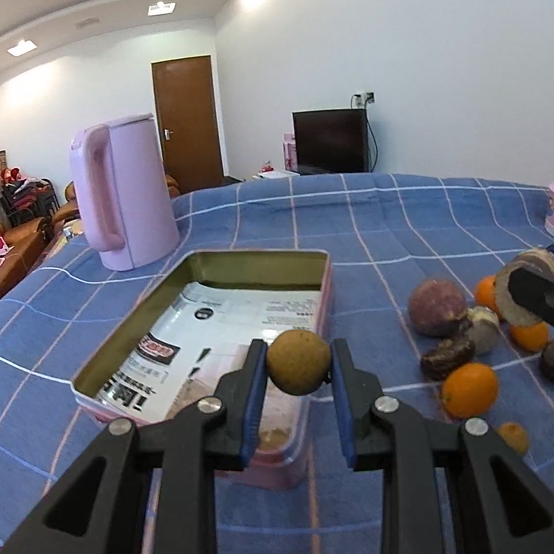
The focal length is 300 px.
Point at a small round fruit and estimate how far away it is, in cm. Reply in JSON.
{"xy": [298, 362], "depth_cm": 10.3}
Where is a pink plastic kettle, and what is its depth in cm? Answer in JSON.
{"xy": [124, 193], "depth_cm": 33.9}
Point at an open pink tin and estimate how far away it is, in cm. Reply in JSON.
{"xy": [253, 261], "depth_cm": 29.8}
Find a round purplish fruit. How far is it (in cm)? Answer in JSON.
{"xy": [437, 306], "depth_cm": 21.0}
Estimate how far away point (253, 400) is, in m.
0.083
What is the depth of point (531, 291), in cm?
9.9
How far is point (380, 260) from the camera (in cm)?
34.8
